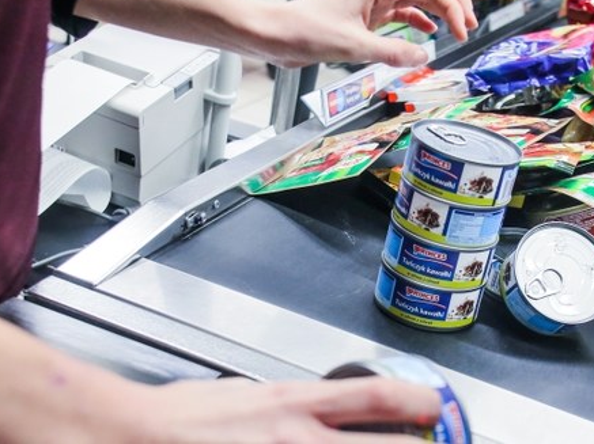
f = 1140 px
Which one's nearer, the receipt printer or the food can with label located at (587, 217)?
The food can with label.

Tell me the width of the receipt printer in the real world. (in metres) Roughly is fine.
0.14m.

